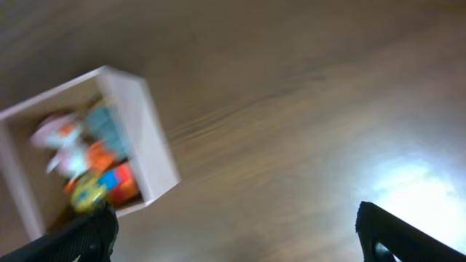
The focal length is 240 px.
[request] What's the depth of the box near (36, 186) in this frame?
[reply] Roughly 14.0 inches.
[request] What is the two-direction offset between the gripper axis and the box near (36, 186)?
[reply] 11.6 inches to the left; 6.1 inches down.
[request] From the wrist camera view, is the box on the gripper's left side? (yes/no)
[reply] Yes.
